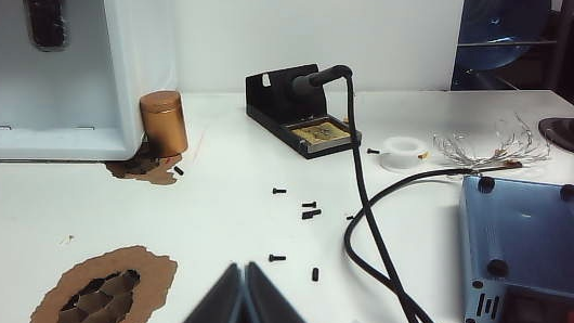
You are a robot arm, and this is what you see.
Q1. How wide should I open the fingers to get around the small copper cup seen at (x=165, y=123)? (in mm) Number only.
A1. 45

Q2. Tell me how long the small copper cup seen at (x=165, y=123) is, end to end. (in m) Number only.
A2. 0.077

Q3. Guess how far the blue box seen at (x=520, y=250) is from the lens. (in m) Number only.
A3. 0.337

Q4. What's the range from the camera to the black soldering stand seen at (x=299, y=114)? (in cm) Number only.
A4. 61.6

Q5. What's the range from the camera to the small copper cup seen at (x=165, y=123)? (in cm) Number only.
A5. 56.2

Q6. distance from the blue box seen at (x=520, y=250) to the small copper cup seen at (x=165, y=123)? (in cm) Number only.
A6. 36.7

